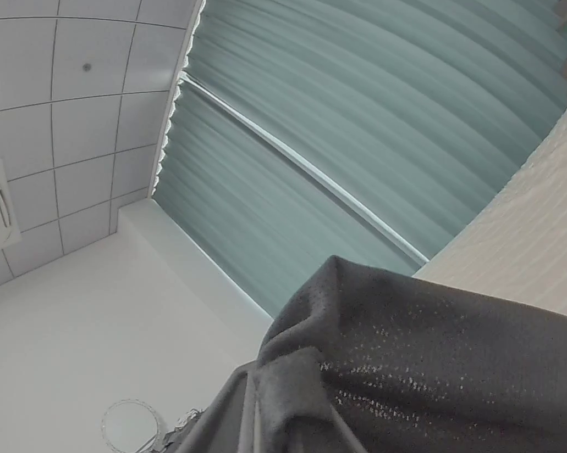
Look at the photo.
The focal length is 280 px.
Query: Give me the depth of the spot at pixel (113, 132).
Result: 222.4 centimeters
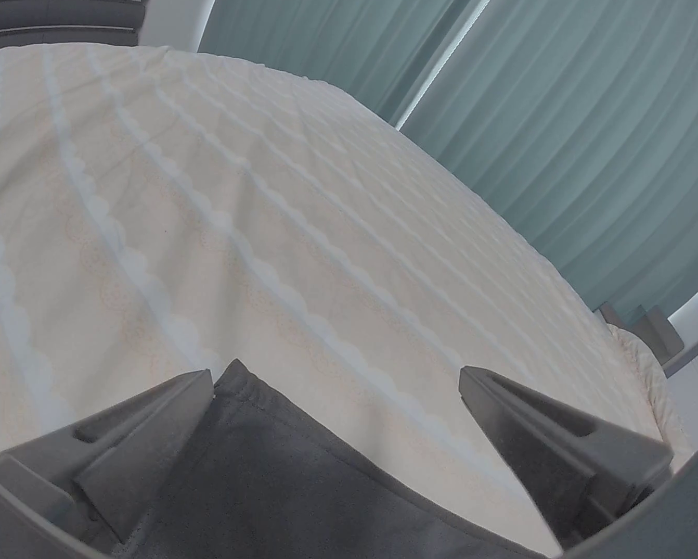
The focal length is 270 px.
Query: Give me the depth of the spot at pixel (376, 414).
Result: 16.9 centimeters
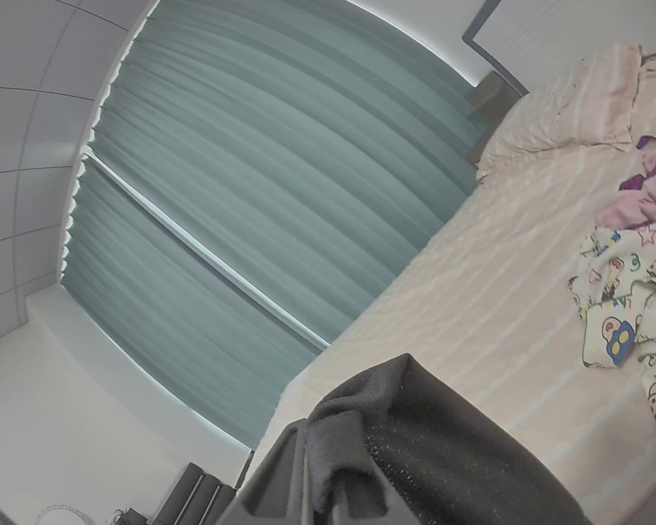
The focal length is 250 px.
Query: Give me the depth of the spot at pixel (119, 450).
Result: 137.7 centimeters
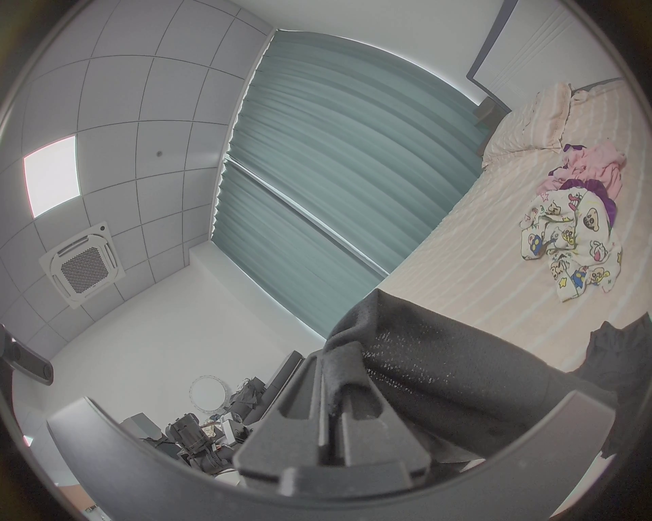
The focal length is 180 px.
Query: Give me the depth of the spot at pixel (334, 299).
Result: 226.9 centimeters
